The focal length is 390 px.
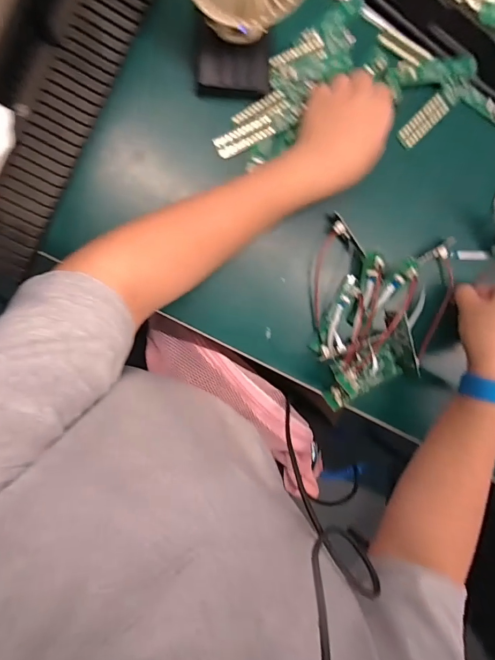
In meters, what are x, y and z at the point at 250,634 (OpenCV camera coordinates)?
(0.001, 0.182, 0.237)

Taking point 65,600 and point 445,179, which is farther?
point 445,179

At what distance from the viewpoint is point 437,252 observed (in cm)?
42.2

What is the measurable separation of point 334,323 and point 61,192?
0.281 metres

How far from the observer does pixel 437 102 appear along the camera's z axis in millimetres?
408

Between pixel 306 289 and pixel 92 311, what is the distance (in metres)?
0.227

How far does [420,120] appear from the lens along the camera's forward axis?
1.337ft

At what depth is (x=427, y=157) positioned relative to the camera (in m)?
0.448

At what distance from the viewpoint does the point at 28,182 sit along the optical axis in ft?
1.059

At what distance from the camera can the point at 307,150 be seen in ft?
1.068

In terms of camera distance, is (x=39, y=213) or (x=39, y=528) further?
(x=39, y=213)

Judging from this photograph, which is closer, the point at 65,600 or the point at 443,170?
the point at 65,600

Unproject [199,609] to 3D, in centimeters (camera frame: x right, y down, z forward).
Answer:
(-2.8, 15.9, 22.3)

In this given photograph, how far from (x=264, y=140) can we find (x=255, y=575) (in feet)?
1.199

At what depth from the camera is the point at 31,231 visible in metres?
0.332

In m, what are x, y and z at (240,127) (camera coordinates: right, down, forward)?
(-0.008, -0.192, 0.373)

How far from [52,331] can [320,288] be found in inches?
10.61

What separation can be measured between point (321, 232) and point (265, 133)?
4.29 inches

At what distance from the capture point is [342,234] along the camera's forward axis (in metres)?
0.400

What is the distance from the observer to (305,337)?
16.31 inches

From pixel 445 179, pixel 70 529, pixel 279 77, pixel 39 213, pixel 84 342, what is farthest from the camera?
pixel 445 179

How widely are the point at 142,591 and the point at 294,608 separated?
0.412ft

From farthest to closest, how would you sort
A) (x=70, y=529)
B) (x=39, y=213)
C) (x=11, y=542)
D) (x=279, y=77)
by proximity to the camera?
1. (x=279, y=77)
2. (x=39, y=213)
3. (x=70, y=529)
4. (x=11, y=542)
